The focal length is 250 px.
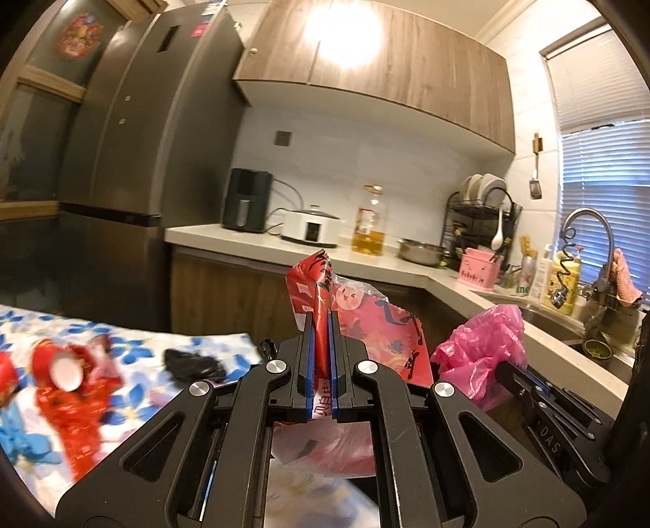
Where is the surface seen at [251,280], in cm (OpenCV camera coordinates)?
(-24.9, 7.5, 84.4)

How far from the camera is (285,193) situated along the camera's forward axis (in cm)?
132.1

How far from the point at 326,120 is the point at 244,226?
0.79 m

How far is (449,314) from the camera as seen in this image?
26.31 inches

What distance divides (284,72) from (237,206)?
2.232ft

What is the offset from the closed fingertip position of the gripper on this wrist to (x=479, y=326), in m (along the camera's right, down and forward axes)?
(0.139, 0.025, 0.050)

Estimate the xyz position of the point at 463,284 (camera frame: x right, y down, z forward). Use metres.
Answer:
(0.526, 0.097, 0.812)

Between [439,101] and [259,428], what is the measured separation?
1339mm

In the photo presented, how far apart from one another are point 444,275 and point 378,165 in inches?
29.44

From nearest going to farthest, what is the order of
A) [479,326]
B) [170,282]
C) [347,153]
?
[479,326] < [170,282] < [347,153]

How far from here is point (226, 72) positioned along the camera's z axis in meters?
0.84

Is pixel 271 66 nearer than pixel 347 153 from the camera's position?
Yes

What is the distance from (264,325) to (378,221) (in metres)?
0.71

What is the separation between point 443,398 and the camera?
6.1 cm

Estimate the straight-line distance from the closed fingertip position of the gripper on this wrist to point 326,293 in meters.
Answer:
0.02

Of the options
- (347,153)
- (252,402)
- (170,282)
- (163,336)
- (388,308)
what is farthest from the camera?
(347,153)

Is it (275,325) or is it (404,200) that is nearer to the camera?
(275,325)

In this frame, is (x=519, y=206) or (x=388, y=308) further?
(x=519, y=206)

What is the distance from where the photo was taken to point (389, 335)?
14.1 cm

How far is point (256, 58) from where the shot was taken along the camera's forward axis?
0.88 m

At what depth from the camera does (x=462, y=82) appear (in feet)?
3.00

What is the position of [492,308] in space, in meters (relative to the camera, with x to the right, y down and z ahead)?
(0.154, 0.045, 0.182)

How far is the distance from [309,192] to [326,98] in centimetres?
52.3

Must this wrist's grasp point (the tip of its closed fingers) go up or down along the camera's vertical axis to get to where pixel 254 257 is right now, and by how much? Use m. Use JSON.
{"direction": "up", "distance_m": 0.041}

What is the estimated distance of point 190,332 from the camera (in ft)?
2.86

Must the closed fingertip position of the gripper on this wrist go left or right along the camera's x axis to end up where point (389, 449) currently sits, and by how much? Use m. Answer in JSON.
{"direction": "right", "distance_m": 0.017}

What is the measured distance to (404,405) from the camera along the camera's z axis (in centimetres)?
6.0
